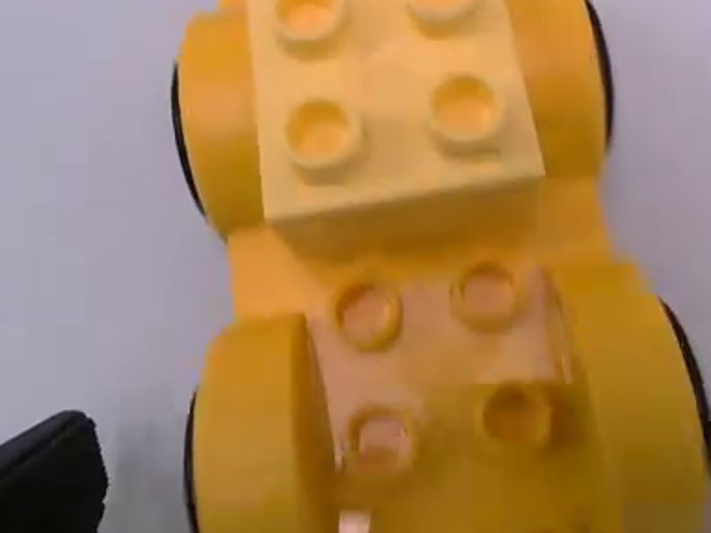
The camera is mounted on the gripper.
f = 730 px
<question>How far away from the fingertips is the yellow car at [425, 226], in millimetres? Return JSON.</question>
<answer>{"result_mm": 30}</answer>
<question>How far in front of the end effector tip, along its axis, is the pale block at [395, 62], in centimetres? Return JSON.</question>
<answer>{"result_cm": 1.7}</answer>
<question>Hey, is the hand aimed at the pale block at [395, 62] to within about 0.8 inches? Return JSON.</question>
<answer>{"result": false}</answer>
